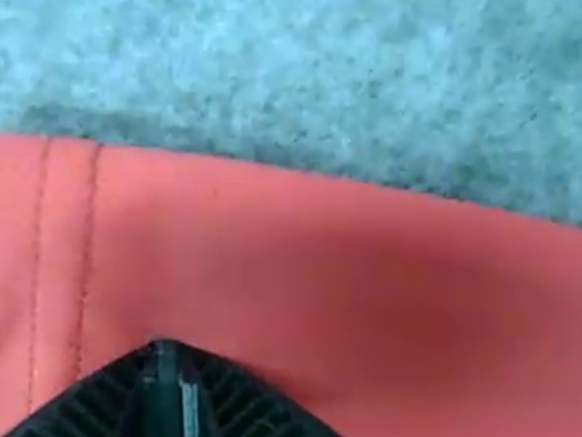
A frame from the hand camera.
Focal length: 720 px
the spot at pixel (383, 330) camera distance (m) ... 0.128
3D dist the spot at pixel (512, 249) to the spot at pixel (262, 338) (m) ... 0.044
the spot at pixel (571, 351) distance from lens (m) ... 0.132
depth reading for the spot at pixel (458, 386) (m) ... 0.133
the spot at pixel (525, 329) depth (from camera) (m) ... 0.130
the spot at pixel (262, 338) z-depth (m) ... 0.127
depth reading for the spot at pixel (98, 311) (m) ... 0.120
